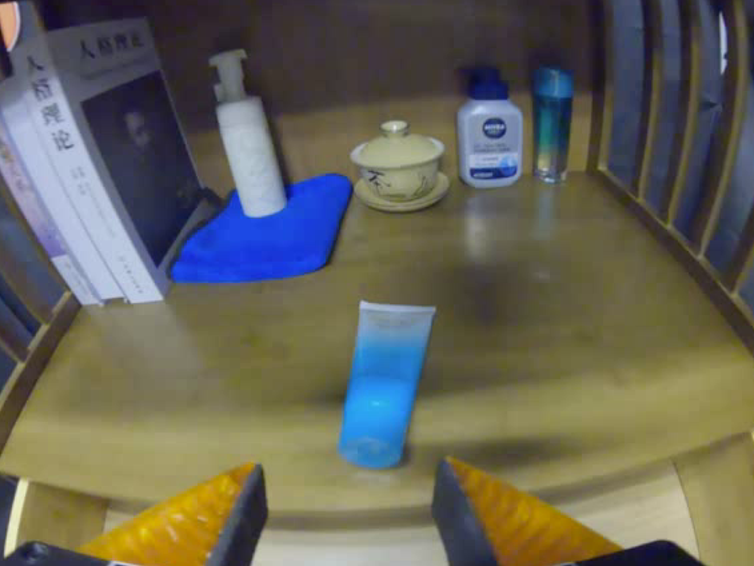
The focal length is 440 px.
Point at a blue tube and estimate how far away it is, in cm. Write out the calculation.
Pixel: (385, 385)
Edge pixels: (350, 379), (417, 390)
Apparent size = √((417 − 350)² + (390 − 379)²) = 68 px
Actual size ≈ 3.5 cm
Depth = focal length × actual size ÷ apparent size = 440 × 3.5 ÷ 68 = 22.6 cm
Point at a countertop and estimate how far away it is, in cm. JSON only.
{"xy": [587, 347], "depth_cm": 24.4}
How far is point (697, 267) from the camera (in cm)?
26.1
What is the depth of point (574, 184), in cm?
40.7
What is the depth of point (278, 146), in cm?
40.3
